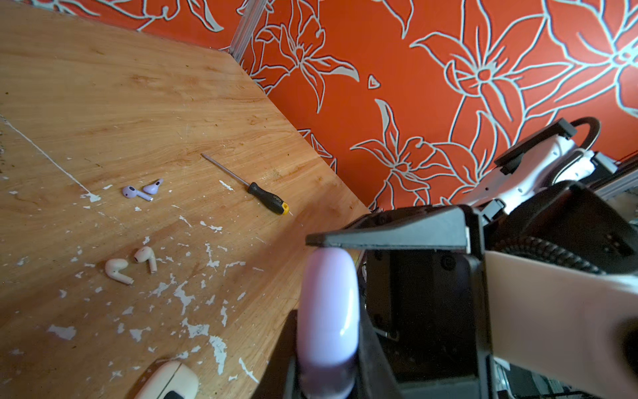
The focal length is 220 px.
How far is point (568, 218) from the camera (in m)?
0.14
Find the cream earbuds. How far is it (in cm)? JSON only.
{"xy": [116, 267], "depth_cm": 24.0}
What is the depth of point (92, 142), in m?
0.31
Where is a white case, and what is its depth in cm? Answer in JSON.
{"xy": [168, 380], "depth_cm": 20.7}
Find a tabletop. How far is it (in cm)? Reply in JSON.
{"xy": [103, 103], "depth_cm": 35.4}
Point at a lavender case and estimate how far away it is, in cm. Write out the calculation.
Position in the image: (328, 294)
Edge pixels: (297, 322), (359, 324)
Span in the image = √((359 − 297)² + (324 − 322)²) = 62 px
Physical span ≈ 1.9 cm
Depth = focal length × physical span / span in the image = 220 × 1.9 / 62 = 6.7 cm
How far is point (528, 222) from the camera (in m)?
0.16
